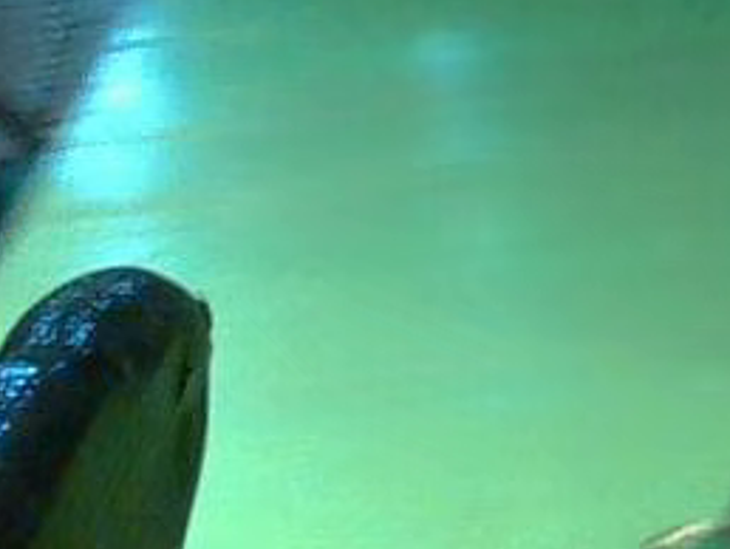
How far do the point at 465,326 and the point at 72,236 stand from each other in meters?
0.178

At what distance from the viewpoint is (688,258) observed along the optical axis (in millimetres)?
375

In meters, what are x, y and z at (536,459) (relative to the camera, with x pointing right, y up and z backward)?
(0.047, -0.051, -0.313)

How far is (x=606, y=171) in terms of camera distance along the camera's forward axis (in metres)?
0.430

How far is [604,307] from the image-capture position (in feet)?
1.187

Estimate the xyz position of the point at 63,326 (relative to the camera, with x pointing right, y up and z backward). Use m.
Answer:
(-0.021, -0.004, -0.086)

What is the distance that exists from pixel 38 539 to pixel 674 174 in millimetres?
380

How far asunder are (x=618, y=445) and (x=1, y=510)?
0.858 feet

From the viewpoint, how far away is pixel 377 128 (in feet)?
1.615

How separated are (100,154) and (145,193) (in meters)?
0.049

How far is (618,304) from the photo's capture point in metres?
0.362

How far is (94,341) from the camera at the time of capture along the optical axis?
8.4 centimetres

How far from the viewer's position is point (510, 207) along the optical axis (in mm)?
422

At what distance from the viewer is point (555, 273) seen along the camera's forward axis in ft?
1.257

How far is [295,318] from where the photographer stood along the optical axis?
39.1 cm

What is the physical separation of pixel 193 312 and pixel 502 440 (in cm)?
23.4

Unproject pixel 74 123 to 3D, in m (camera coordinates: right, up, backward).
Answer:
(-0.133, 0.070, -0.552)

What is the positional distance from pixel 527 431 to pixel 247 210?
176mm
